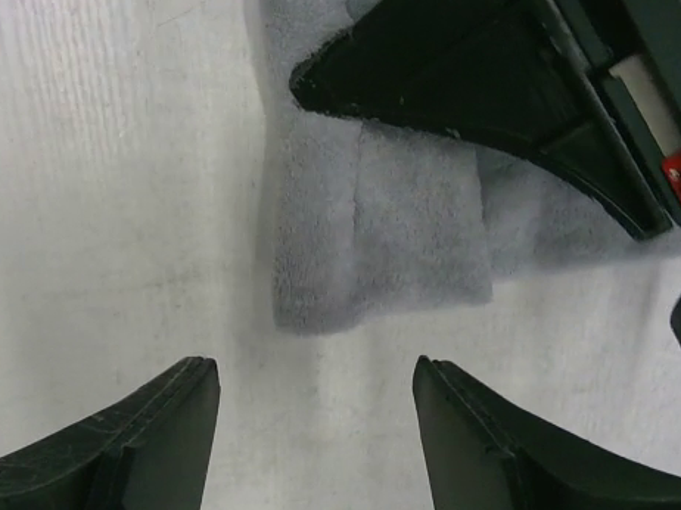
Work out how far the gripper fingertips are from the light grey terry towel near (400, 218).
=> roughly 3.8 inches
